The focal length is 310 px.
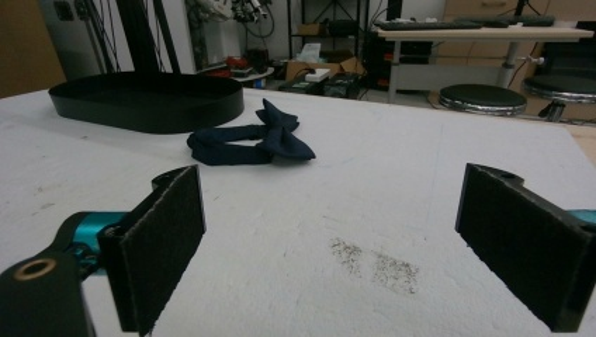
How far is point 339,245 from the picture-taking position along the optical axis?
183 mm

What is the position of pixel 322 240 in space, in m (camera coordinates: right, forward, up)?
(0.015, 0.186, -0.044)

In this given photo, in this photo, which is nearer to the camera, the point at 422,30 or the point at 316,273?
the point at 316,273

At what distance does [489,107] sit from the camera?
1.108 meters

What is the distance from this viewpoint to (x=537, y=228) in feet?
0.227

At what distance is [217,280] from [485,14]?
250.9 centimetres

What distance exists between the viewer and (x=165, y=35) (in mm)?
439

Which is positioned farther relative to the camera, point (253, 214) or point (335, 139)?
point (335, 139)

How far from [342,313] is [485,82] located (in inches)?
74.59

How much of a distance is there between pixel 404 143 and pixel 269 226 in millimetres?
175

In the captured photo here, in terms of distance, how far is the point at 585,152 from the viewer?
27.8 cm

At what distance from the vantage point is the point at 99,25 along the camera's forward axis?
1.389 metres

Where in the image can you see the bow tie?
[250, 143]

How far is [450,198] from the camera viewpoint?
22.1 centimetres

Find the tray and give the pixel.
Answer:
[145, 101]

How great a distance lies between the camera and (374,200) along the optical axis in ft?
0.731

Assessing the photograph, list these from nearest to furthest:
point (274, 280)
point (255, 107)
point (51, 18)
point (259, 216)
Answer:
point (274, 280), point (259, 216), point (255, 107), point (51, 18)

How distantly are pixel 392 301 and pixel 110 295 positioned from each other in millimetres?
141

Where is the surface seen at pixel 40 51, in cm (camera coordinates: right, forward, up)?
(-137.8, 162.4, 62.6)
